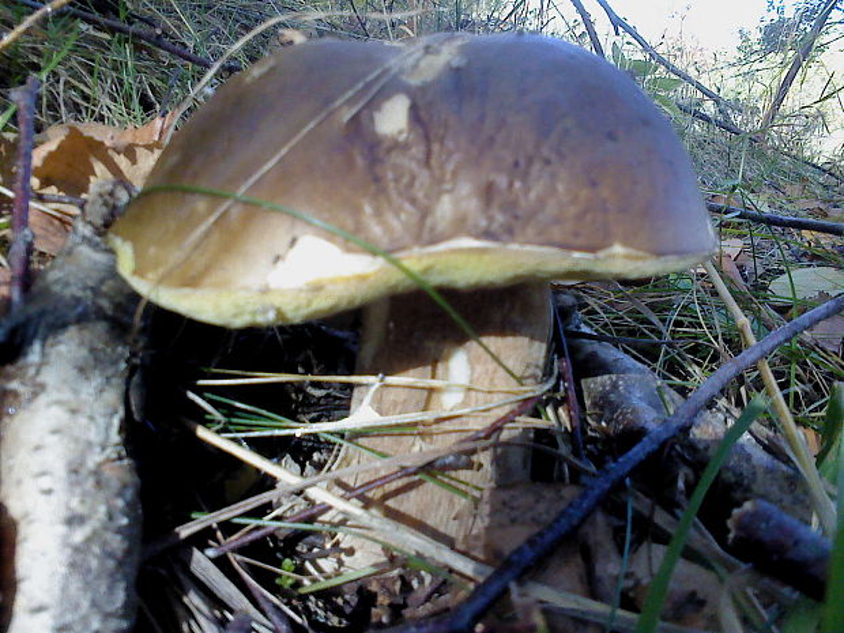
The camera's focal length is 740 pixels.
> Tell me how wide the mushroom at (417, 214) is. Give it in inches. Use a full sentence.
Width-wise, the mushroom at (417, 214) comes in at 5.0 inches.
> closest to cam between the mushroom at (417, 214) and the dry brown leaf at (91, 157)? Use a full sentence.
Weighing the mushroom at (417, 214) against the dry brown leaf at (91, 157) for camera distance, the nearer is the mushroom.
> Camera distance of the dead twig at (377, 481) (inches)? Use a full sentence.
The estimated depth of the dead twig at (377, 481) from the camera is 7.6 inches.
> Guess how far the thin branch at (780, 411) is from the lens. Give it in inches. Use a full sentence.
From the lens, the thin branch at (780, 411) is about 8.2 inches away.
